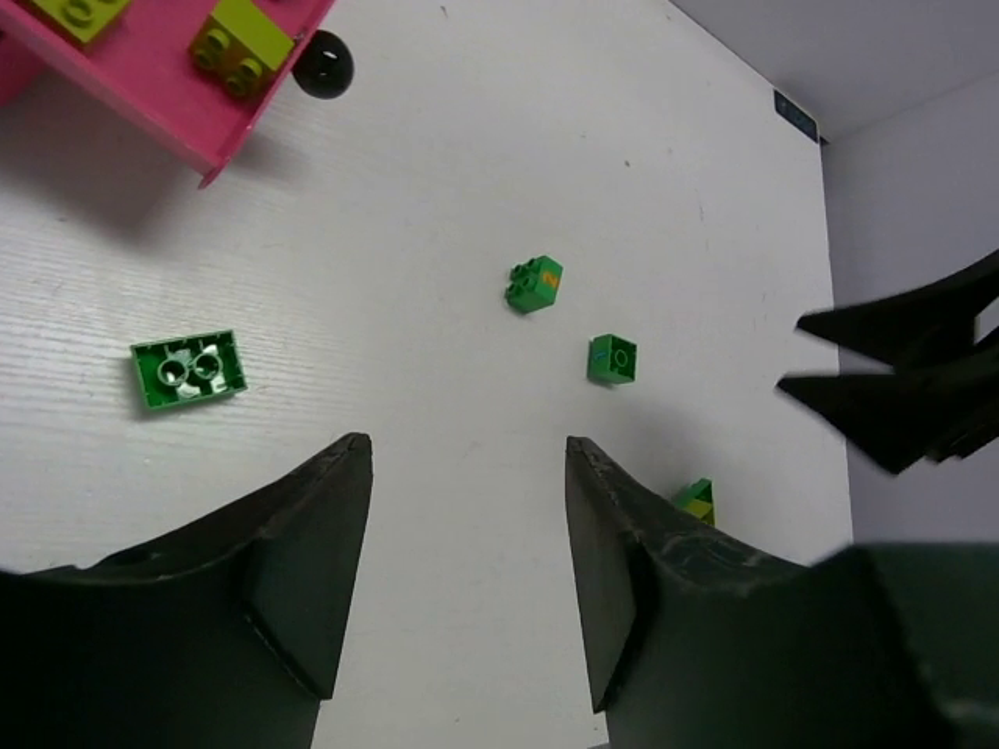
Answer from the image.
With image rows numbered from the top starting at zero, is the row number of the dark green lego @ (192, 367) larger than that of the yellow-green lego @ (241, 46)? -> yes
After mirroring the image left-to-right, which would appear higher, the black knob or the dark green lego @ (192, 367)? -> the black knob
